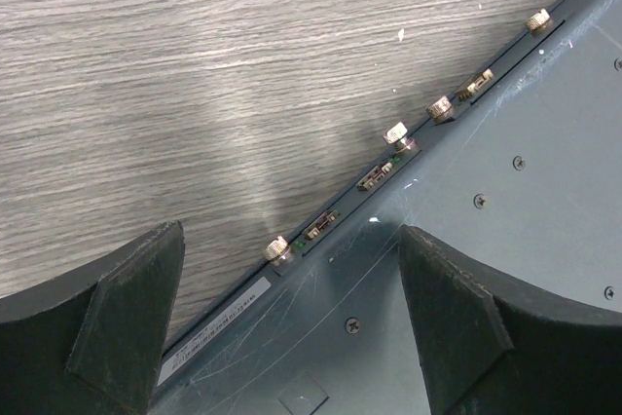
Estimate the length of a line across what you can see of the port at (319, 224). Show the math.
True span ~ 1.7 cm
Opposite edges: (305, 238), (335, 211)
Span in the image = sqrt((335 - 305)**2 + (238 - 211)**2) = 40 px
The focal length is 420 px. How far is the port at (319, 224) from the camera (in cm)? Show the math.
Depth = focal length * true span / span in the image = 420 * 1.7 / 40 = 17.9 cm
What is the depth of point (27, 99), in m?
0.167
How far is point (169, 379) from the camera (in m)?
0.135
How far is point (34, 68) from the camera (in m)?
0.168
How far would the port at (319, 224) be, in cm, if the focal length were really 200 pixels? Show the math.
Depth = focal length * true span / span in the image = 200 * 1.7 / 40 = 8.5 cm
